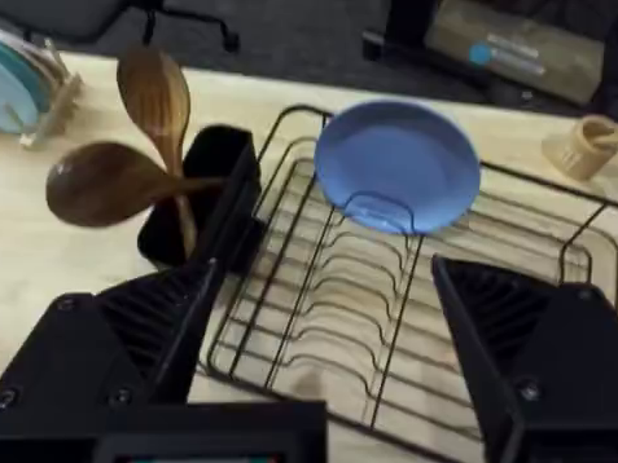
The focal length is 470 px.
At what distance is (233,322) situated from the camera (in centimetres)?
51.5

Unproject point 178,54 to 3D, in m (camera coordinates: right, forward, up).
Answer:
(-0.527, 1.914, 0.715)

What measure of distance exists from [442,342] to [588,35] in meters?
2.148

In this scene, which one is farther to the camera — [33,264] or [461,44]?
[461,44]

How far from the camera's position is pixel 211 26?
200.1cm

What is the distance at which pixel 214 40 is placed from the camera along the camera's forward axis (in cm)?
196.7

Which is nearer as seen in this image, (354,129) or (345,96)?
(354,129)

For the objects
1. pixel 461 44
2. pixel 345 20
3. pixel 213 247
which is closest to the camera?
pixel 213 247

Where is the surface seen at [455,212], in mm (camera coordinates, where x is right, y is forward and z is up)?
(160, 513, 21)

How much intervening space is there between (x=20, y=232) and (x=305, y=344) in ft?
1.166

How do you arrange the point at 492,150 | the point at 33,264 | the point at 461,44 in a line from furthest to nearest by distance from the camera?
1. the point at 461,44
2. the point at 492,150
3. the point at 33,264

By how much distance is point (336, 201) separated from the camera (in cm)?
55.4

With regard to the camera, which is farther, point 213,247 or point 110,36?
point 110,36

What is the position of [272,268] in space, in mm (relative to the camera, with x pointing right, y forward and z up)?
(-41, 542, -42)

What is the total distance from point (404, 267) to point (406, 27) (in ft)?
5.014

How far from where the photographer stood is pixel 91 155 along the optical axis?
32.4 centimetres

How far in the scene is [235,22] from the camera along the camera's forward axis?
202.5cm

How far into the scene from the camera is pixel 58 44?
172.9 cm

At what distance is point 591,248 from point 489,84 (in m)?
1.488

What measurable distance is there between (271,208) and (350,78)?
1.477m

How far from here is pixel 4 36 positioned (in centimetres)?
53.9

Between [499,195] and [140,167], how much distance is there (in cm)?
43.8

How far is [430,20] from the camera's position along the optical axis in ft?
6.121
